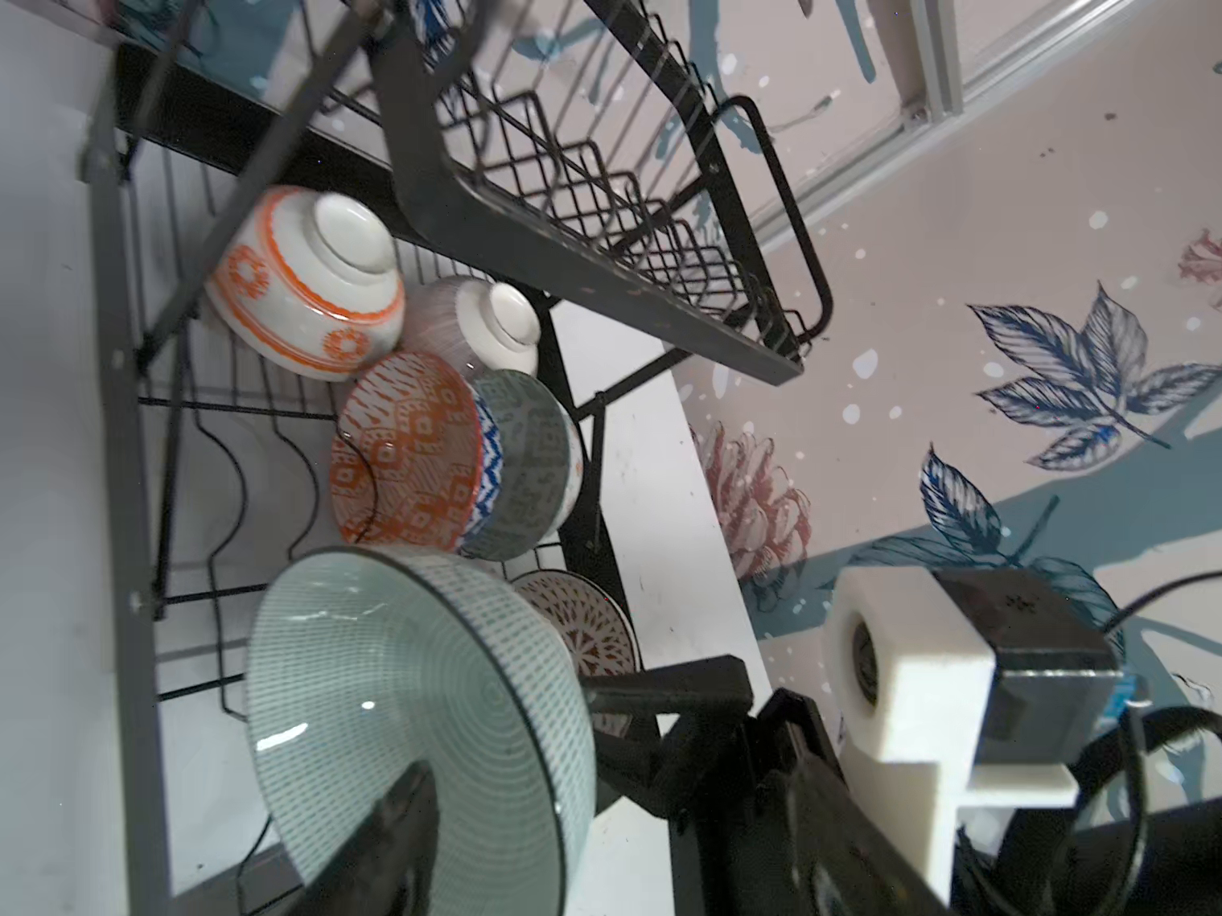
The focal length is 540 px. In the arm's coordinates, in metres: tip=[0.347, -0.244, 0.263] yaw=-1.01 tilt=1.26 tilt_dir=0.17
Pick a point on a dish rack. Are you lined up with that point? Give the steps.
Dish rack: pixel (499, 199)
Spot straight below the gripper: (278, 828)
Gap right in the picture ≈ -0.043 m (measured parallel to the ground, though from here the point appears right of the landing spot)
Gap up in the picture ≈ 0.110 m
Picture right, in the arm's axes = (cos(yaw), sin(yaw)) = (cos(-1.01), sin(-1.01)) = (0.532, -0.847)
Picture up, in the arm's axes = (-sin(yaw), cos(yaw)) = (0.847, 0.532)
Move = gap right × picture right + gap up × picture up = -0.043 × (0.532, -0.847) + 0.110 × (0.847, 0.532) = (0.070, 0.095) m
Goal = tip + move = (0.347, -0.244) + (0.070, 0.095) = (0.417, -0.149) m
Distance to move = √(0.070² + 0.095²) = 0.118 m
Lined up (within 0.02 m)? 0.118 ≥ 0.02, so no
